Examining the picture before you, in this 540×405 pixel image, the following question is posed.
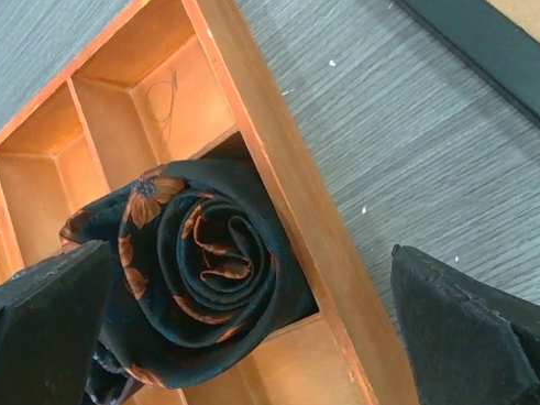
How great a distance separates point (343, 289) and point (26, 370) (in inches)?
4.99

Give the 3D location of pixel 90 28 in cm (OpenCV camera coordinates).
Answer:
(-12.1, -11.8, 31.6)

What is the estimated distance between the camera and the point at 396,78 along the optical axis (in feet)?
0.709

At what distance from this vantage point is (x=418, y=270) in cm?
12.5

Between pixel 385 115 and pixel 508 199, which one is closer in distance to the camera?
pixel 508 199

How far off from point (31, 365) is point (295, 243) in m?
0.110

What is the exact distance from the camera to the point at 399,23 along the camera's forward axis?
215 mm

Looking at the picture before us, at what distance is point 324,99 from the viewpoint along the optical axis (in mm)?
233

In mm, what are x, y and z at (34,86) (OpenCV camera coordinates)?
(-175, -86, 346)

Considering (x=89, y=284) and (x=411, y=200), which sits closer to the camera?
(x=89, y=284)

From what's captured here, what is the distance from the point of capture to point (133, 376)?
0.191 metres

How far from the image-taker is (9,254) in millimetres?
354

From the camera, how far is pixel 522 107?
178mm

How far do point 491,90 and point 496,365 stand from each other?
5.65 inches

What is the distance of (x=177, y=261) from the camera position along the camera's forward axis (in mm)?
227

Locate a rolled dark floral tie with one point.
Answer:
(199, 248)

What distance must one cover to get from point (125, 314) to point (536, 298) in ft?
0.552

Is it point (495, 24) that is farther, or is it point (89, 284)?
point (495, 24)
